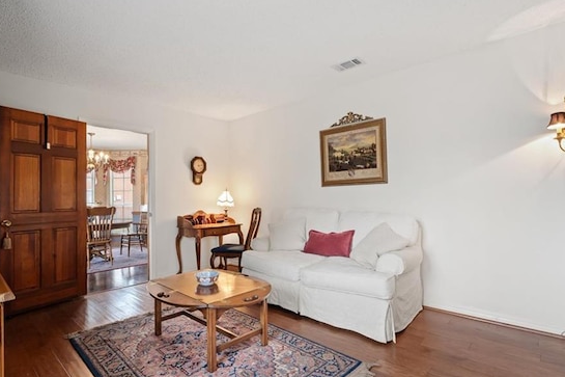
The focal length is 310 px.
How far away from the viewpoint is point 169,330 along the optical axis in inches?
101

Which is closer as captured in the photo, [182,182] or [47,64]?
[47,64]

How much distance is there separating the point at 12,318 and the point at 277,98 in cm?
385

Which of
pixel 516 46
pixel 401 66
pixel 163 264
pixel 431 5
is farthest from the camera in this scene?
pixel 163 264

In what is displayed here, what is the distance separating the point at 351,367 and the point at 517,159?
2275mm

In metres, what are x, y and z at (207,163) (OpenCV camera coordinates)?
(-1.26, -0.41, 5.09)

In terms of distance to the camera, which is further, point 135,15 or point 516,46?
point 516,46

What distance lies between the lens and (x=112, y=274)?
14.7 feet

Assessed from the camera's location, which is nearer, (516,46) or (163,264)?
(516,46)

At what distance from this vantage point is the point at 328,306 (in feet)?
9.01

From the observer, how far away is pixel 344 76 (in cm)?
360

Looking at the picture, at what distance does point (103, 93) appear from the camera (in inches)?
153

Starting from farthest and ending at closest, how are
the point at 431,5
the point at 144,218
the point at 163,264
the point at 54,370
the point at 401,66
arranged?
the point at 144,218 → the point at 163,264 → the point at 401,66 → the point at 431,5 → the point at 54,370

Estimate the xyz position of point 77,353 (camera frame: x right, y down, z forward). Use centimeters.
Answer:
(-152, 122, 218)

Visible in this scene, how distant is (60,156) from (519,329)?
4.78 metres

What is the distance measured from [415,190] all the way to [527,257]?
1.09 m

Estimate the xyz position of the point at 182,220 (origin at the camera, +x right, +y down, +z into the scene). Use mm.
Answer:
(-1470, 473, 4449)

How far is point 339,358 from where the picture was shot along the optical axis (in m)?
2.17

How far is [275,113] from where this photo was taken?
475 centimetres

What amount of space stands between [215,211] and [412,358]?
3.70 m

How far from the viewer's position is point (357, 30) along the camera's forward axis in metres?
2.62

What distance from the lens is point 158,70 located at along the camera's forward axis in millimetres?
3270

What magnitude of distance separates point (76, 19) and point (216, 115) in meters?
2.84
